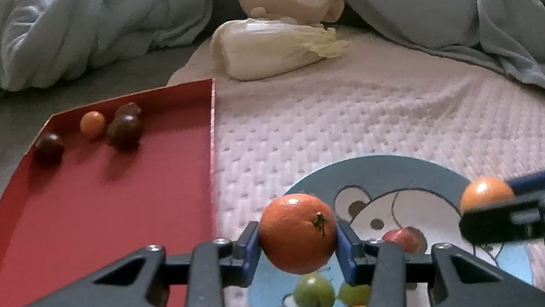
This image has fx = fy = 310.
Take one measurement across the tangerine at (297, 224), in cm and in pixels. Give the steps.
Actual size ~ 3.8 cm
Opposite edges: (297, 193), (297, 274)
Size in the image = 274 - 193 = 81 px
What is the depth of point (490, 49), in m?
0.471
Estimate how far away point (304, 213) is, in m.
0.135
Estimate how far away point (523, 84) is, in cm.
42.9
